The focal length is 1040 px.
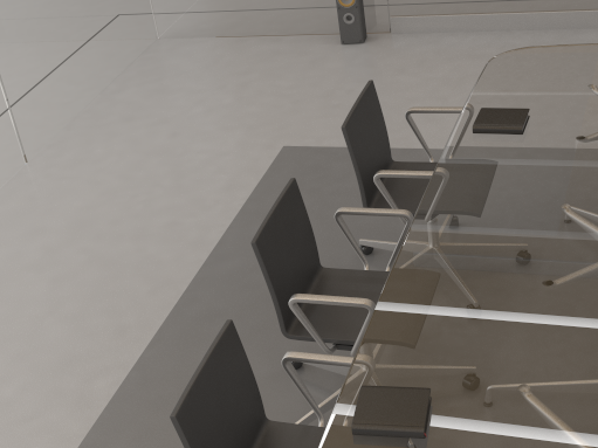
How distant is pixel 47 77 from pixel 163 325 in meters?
2.38

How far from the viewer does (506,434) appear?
256 centimetres

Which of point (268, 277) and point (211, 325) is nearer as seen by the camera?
point (268, 277)

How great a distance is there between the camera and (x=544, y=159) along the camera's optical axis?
3687 mm

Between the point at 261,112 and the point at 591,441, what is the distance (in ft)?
12.8

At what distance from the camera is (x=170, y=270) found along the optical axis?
477 centimetres

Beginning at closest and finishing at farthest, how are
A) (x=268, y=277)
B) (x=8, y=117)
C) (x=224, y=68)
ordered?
1. (x=268, y=277)
2. (x=8, y=117)
3. (x=224, y=68)

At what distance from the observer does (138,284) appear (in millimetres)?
4701

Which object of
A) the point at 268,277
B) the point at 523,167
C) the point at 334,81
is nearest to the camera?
the point at 268,277

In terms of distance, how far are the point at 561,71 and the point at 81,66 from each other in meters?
3.31

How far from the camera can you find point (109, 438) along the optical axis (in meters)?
3.82

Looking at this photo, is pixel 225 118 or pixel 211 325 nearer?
pixel 211 325

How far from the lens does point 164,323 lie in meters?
4.41

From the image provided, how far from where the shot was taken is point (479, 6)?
6582 millimetres

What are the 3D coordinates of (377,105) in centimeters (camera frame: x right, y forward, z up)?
(32, 431, 48)

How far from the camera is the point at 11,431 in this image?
12.9 feet

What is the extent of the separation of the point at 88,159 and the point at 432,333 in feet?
11.3

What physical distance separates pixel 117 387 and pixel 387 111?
2512 millimetres

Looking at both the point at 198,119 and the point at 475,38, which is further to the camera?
the point at 475,38

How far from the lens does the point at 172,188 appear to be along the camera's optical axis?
545 cm

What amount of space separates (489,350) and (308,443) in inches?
24.0

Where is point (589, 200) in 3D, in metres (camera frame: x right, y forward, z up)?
(0.93, 3.42, 0.07)

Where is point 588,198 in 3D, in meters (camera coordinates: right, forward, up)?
(0.93, 3.43, 0.08)
